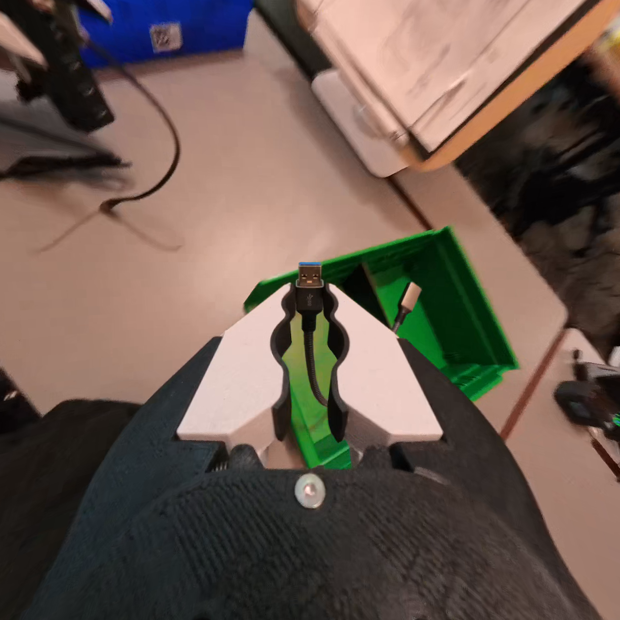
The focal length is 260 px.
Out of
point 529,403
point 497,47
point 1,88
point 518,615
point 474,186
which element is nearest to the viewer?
point 518,615

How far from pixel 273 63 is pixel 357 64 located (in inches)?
7.69

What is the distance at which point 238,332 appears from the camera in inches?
3.78

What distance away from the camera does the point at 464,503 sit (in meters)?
0.05

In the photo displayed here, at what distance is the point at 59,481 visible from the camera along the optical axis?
0.645 ft

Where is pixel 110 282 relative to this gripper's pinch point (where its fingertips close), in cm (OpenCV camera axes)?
(-23.8, -1.9, 15.8)

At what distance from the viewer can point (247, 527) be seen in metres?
0.04

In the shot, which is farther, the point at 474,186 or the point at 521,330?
the point at 474,186

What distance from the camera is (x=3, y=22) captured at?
186mm

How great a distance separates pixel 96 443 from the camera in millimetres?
224

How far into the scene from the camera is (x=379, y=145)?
49.1cm

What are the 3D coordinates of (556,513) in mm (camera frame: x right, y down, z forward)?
(411, 340, 433)

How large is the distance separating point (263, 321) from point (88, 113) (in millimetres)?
352

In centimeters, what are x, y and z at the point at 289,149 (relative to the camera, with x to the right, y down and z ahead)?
(-3.4, -26.7, 43.3)

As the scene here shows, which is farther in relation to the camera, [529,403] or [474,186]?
[474,186]

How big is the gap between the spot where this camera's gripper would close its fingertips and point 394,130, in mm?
332

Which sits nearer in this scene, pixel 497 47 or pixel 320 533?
pixel 320 533

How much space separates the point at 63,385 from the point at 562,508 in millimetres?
751

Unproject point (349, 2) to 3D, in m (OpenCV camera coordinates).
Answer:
(0.051, -0.401, 0.339)

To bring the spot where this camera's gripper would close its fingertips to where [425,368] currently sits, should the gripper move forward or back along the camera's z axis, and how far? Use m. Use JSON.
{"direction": "back", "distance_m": 0.071}

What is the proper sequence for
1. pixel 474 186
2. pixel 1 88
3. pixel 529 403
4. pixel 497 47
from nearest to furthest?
pixel 497 47
pixel 1 88
pixel 529 403
pixel 474 186

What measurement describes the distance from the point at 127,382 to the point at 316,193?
1.226 feet

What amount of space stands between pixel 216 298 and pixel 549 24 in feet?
1.55

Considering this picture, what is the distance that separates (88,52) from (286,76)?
0.29 meters

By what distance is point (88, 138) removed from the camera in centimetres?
34.0

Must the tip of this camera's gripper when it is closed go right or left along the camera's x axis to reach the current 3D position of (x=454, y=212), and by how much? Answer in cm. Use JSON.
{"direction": "right", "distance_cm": 28.8}

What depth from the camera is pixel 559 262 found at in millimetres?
1776
